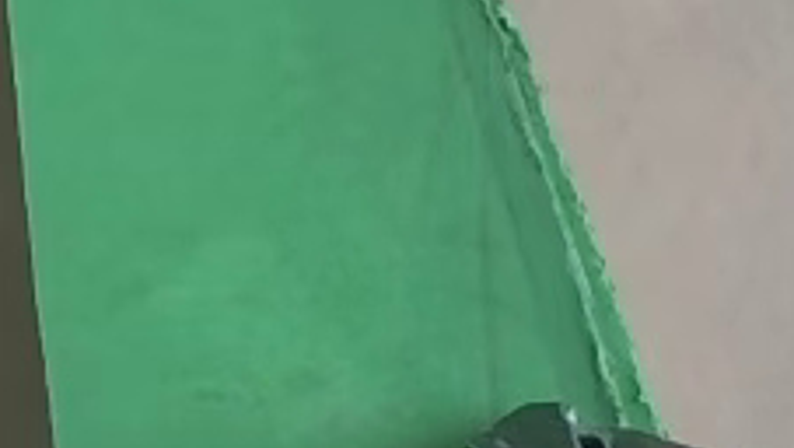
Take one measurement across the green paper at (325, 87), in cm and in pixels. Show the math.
Physical size: about 4.5 cm
Opposite edges: (24, 122), (528, 64)
Size in pixels = sqrt((528 - 24)^2 + (122 - 64)^2) = 507 px
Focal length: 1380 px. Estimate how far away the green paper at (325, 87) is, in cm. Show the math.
Depth = focal length * physical size / size in pixels = 1380 * 4.5 / 507 = 12.2 cm
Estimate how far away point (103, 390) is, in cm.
10.9
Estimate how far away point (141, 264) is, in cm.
11.4
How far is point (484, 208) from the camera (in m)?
0.12
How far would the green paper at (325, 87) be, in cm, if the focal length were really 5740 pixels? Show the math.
Depth = focal length * physical size / size in pixels = 5740 * 4.5 / 507 = 50.9 cm
